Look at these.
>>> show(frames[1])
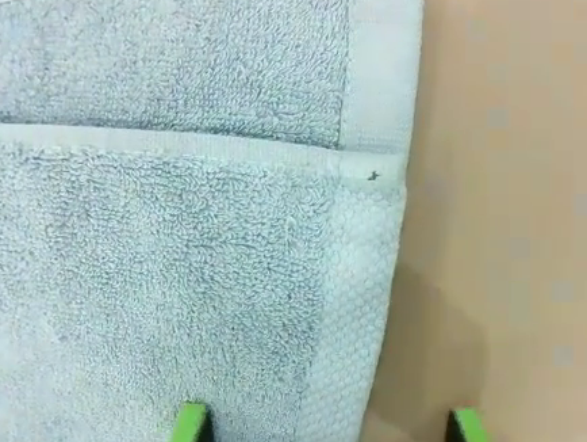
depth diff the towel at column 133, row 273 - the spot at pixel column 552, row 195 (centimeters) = 2.2
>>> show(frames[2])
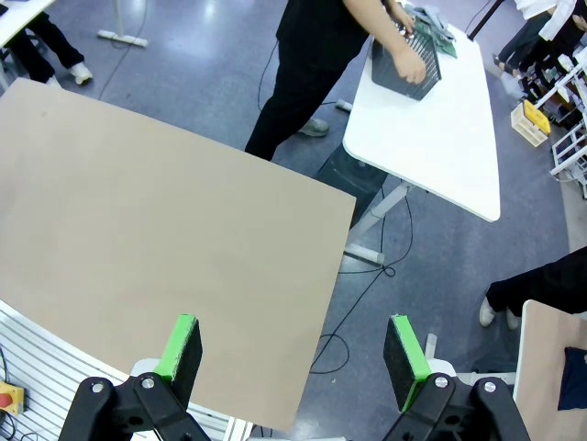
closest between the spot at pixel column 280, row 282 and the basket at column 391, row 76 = spot at pixel column 280, row 282
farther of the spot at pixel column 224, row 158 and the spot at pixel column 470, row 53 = spot at pixel column 470, row 53
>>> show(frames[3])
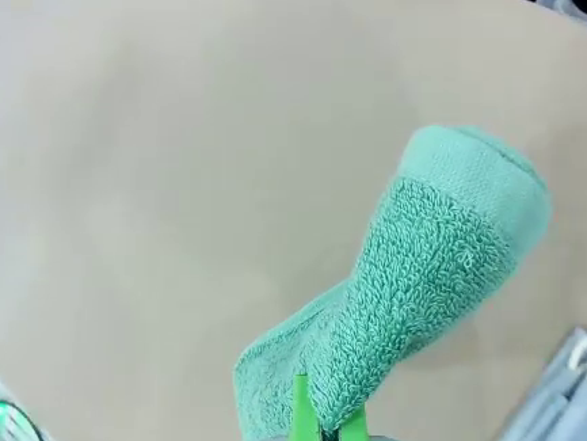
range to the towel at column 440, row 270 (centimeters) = 12.0
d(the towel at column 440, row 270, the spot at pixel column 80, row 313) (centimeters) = 44.9
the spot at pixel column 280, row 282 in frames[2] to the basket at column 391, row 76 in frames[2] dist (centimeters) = 78.9
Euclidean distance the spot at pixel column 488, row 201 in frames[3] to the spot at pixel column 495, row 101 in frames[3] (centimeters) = 27.0
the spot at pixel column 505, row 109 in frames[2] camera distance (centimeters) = 279.0
